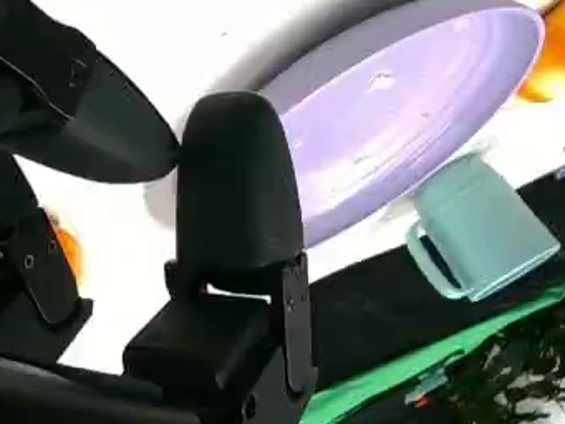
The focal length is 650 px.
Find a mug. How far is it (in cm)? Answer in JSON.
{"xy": [481, 232], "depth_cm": 48.0}
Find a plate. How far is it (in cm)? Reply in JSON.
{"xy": [396, 98], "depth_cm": 32.7}
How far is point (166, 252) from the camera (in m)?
0.36
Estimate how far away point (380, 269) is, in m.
0.98
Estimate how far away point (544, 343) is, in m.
3.79
